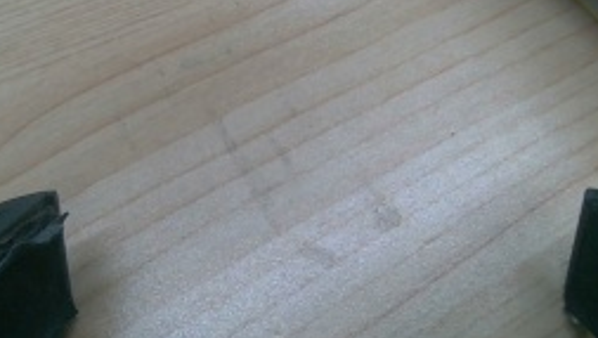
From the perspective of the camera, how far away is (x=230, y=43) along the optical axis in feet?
0.410

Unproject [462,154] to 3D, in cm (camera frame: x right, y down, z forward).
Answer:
(3.5, -0.3, 11.4)

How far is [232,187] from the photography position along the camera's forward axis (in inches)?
4.25

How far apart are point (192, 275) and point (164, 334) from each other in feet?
0.040

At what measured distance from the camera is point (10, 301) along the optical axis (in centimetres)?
6.6

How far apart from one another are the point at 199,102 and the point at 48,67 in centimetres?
3.8

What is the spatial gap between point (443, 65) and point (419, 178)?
31 millimetres

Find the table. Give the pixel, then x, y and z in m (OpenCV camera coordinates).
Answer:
[258,133], at (-0.009, -0.008, 0.114)

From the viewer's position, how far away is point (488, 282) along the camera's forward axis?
0.102 m

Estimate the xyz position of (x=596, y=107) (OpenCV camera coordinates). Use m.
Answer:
(0.068, -0.014, 0.122)

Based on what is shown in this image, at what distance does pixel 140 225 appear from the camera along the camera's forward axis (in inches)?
4.06

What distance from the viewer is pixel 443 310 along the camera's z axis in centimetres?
9.9

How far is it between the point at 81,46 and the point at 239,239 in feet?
0.210

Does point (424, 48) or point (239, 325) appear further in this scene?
point (424, 48)

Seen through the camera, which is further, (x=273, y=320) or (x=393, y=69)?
(x=393, y=69)

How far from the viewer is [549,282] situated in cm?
10.3

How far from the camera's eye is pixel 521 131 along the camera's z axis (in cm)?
11.8

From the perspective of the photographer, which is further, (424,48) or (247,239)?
(424,48)
